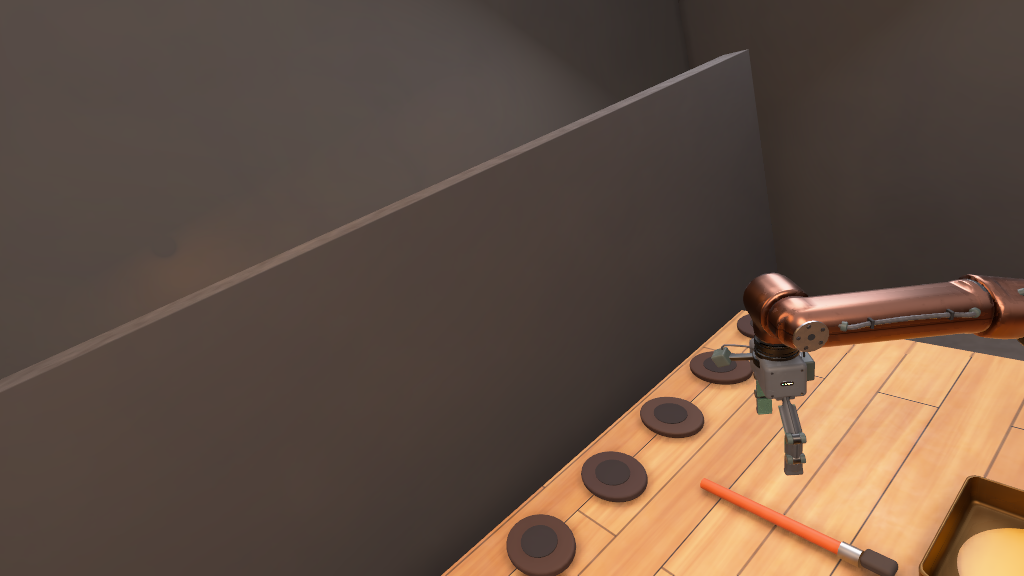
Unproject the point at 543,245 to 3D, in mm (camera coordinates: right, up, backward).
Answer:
(84, 114, -1419)

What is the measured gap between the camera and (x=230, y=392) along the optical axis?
1.013 meters

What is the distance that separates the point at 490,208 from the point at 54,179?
1171 millimetres

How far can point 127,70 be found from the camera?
1467 millimetres

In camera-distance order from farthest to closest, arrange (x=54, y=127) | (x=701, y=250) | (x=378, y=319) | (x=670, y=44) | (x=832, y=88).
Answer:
(x=670, y=44)
(x=832, y=88)
(x=701, y=250)
(x=54, y=127)
(x=378, y=319)

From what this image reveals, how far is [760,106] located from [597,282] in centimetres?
174.1

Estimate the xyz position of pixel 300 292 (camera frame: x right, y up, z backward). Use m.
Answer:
(-0.425, -0.009, -1.064)

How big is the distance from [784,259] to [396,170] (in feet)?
7.254

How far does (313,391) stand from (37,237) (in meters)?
0.959

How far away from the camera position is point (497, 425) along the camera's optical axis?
1.410 metres

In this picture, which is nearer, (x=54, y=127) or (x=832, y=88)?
(x=54, y=127)

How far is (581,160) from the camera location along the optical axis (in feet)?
4.783

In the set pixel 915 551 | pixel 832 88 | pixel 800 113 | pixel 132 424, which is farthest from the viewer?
pixel 800 113

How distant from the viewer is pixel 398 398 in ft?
4.022

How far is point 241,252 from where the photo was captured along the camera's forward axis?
5.566 feet

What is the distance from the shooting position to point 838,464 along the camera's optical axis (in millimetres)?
1036

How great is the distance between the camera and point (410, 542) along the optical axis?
51.12 inches

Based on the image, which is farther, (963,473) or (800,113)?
(800,113)

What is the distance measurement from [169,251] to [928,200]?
293.4cm

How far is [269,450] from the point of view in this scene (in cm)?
107.0

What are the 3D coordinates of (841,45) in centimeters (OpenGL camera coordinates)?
(141.7, 104.3, -228.0)

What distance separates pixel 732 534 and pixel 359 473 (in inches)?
30.73

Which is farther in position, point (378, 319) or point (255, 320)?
point (378, 319)
